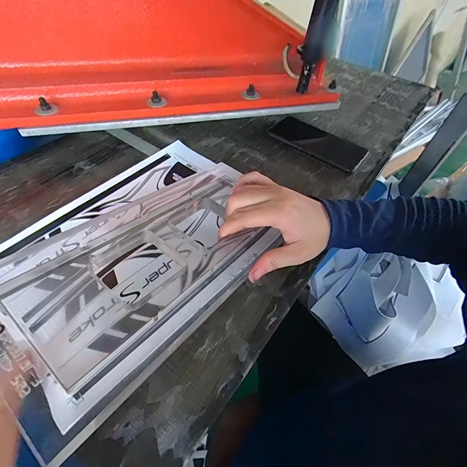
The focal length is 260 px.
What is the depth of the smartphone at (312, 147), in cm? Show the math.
Edge pixels: (274, 124), (360, 163)
Physical size across the line of sight ~ 16.5 cm
Size in the image = sqrt((360 - 274)**2 + (163 - 124)**2) = 94 px
Depth = focal length * physical size / size in the image = 260 * 16.5 / 94 = 45.6 cm
